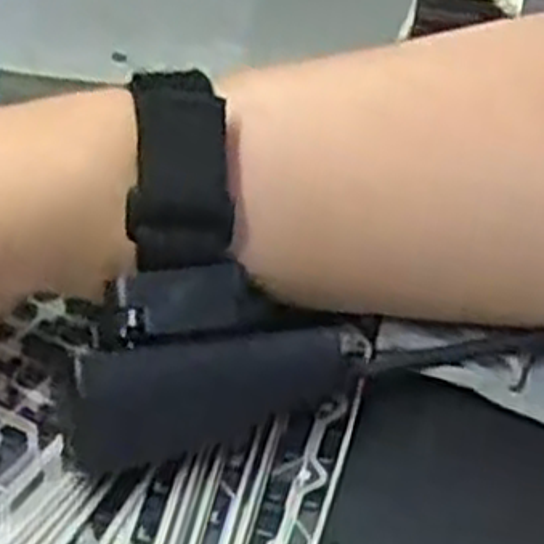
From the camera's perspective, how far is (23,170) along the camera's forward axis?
28.9 centimetres

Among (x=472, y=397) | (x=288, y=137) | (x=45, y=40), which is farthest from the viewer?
(x=45, y=40)

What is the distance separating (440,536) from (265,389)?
0.059 m

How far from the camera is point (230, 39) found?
1.572 feet

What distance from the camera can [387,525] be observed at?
0.294 m

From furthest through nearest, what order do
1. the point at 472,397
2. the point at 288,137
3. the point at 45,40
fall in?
the point at 45,40 > the point at 472,397 > the point at 288,137

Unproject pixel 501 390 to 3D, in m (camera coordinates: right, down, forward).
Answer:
(0.065, 0.033, 0.321)

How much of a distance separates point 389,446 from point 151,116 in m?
0.108

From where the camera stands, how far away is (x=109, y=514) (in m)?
0.297

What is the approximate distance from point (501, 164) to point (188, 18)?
0.771ft

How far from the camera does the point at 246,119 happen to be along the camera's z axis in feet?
0.976

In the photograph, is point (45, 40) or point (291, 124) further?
point (45, 40)

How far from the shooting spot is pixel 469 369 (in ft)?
1.065

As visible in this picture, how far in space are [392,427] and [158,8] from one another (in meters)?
0.262

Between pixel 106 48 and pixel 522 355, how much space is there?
0.812 feet

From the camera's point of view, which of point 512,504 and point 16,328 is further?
point 16,328

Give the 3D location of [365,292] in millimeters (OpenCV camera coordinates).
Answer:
(26, 6, 320)

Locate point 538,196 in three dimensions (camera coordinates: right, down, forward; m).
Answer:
(0.071, -0.020, 0.303)

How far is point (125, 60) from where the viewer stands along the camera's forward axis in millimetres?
487

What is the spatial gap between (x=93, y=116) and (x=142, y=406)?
0.074 m

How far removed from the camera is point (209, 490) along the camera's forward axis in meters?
0.304

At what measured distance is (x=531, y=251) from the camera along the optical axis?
0.311 meters
